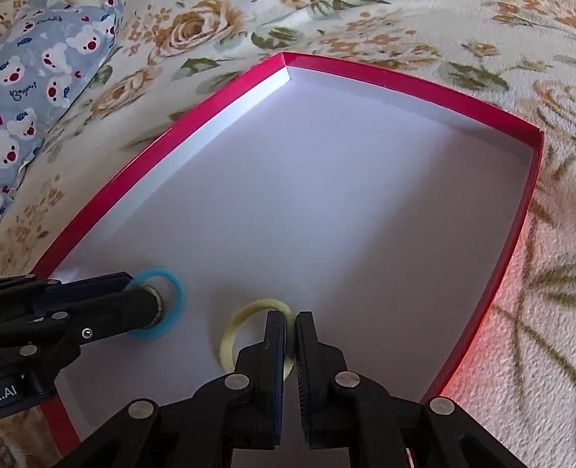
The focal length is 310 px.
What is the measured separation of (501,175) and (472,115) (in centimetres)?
4.4

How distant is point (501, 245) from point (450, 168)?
52 mm

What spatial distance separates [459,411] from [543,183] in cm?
14.6

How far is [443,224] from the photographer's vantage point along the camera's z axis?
0.445ft

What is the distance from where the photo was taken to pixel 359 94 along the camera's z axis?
206 millimetres

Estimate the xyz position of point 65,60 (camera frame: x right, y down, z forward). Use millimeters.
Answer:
(-422, -335, 407)

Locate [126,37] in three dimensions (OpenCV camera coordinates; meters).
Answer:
(-0.307, -0.377, 0.444)

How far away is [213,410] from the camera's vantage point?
0.063 m

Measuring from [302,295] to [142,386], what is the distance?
91 millimetres

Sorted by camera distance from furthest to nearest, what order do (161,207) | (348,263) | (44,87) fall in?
(44,87) > (161,207) > (348,263)

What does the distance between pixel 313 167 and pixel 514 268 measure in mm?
122

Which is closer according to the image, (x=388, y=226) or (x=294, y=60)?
(x=388, y=226)

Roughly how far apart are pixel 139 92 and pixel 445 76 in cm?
37.5

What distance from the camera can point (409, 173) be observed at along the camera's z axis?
157 mm

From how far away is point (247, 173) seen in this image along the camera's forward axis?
0.613 ft

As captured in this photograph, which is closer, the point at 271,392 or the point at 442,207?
the point at 271,392

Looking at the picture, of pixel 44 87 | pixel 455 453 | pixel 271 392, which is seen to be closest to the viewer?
pixel 455 453

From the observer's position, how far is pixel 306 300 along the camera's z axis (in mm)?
133

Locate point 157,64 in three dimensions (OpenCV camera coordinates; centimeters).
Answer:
(-20.0, -26.4, 39.7)

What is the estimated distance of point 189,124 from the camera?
0.647ft

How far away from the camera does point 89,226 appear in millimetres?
171

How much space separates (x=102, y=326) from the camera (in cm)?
11.1

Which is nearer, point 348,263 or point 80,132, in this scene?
point 348,263
